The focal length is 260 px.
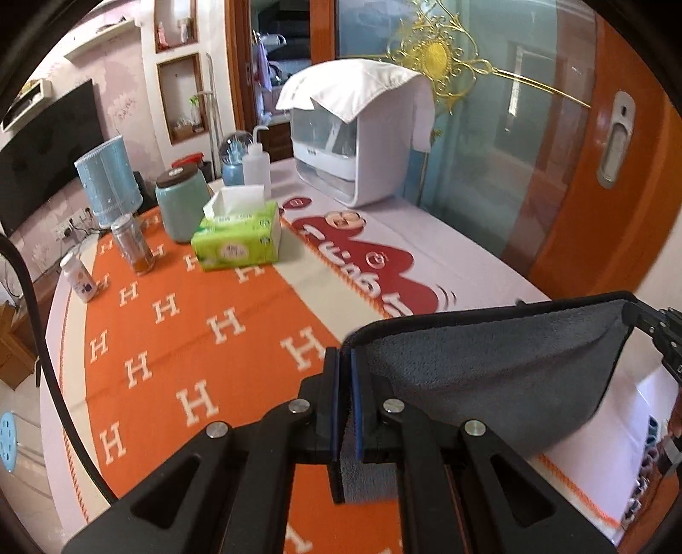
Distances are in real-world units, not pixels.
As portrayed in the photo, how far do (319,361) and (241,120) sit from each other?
1374 mm

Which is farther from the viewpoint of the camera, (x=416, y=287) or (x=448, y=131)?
(x=448, y=131)

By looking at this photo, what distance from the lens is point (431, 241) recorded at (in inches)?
17.64

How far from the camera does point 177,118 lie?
4.004ft

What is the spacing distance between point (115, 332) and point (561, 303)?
0.555m

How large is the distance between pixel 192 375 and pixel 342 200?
16.82 inches

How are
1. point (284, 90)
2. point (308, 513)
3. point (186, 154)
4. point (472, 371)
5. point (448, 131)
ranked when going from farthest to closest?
point (186, 154) → point (284, 90) → point (448, 131) → point (308, 513) → point (472, 371)

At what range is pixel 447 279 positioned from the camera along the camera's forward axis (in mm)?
381

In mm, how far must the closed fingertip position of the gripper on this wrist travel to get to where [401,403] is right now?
54

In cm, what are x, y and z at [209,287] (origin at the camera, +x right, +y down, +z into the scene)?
(-19.9, -0.3, 37.1)

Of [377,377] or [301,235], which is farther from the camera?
[301,235]

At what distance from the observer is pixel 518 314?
0.141m

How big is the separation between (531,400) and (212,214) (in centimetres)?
47.6

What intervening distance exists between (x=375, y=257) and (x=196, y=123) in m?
1.755

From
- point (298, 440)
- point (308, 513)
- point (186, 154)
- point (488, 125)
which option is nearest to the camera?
point (298, 440)

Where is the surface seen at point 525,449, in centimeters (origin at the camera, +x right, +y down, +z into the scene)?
(15.7, 13.5, 14.7)

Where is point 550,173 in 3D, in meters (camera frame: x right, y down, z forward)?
(0.353, -0.193, 0.299)

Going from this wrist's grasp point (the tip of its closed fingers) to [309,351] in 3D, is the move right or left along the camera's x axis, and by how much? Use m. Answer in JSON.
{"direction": "left", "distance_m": 0.035}

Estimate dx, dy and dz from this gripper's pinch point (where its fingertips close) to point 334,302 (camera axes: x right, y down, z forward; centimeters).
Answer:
(-0.5, -1.6, 21.9)

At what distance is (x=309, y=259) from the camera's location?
1.346 ft

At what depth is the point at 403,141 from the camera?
449mm

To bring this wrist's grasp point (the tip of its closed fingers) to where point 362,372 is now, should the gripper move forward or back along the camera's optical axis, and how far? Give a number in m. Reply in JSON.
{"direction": "back", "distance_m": 0.030}

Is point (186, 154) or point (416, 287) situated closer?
point (416, 287)

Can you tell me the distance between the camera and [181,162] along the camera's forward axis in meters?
1.282

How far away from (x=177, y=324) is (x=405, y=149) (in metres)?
0.514

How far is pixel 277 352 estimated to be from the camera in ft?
0.976

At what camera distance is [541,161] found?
30.3 centimetres
